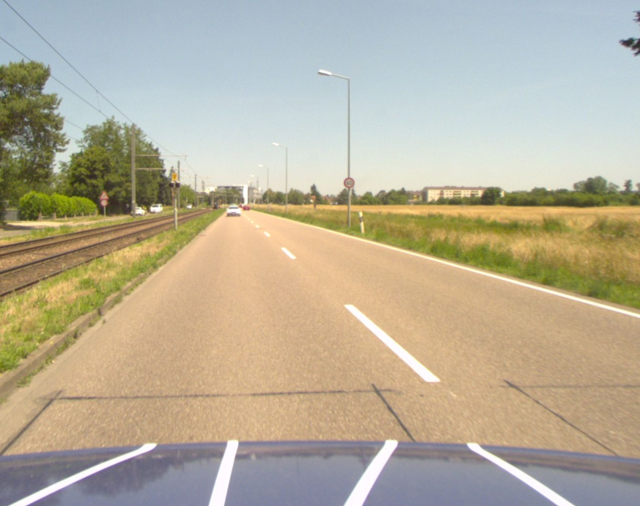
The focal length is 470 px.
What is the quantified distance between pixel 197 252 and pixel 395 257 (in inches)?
249

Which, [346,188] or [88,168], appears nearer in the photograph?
[346,188]

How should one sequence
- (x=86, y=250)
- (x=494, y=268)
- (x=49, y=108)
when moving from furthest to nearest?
(x=49, y=108)
(x=86, y=250)
(x=494, y=268)

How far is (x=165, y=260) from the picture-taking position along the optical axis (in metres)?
12.3

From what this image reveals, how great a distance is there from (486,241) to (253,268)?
7.82 metres

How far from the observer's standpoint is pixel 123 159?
6957 cm

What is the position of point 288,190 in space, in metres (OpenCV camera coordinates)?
(-4.22, -7.43, 55.34)

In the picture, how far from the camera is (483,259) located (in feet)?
40.3

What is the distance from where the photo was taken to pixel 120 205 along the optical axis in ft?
235

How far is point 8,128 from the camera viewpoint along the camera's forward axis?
2822 centimetres

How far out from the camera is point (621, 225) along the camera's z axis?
28.0m

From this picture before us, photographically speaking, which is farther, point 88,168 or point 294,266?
point 88,168

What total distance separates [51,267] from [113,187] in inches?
2130

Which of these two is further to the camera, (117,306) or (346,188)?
(346,188)

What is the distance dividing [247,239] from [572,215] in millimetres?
23825

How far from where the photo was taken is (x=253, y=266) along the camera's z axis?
12.2 metres

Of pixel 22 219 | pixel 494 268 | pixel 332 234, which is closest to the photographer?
pixel 494 268

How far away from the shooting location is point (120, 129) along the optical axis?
70351 millimetres

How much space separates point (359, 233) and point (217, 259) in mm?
10061

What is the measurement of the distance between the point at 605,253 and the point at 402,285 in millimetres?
4092

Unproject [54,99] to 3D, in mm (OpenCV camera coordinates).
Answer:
(-18868, -10801, 29540)

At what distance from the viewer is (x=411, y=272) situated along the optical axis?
11.3 m

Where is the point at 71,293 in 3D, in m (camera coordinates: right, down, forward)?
(-4.42, 0.75, 7.72)
